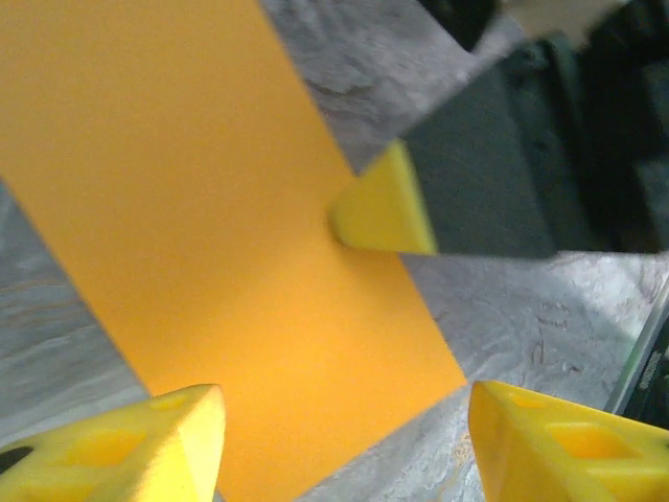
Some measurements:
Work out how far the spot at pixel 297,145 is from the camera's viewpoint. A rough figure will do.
About 15 centimeters from the camera.
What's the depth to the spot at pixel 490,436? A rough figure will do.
It's about 8 centimeters away.
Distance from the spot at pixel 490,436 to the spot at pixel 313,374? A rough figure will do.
About 7 centimeters.
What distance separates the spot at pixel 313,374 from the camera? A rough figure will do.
I'd say 14 centimeters.
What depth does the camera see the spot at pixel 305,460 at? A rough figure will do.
14 centimeters.
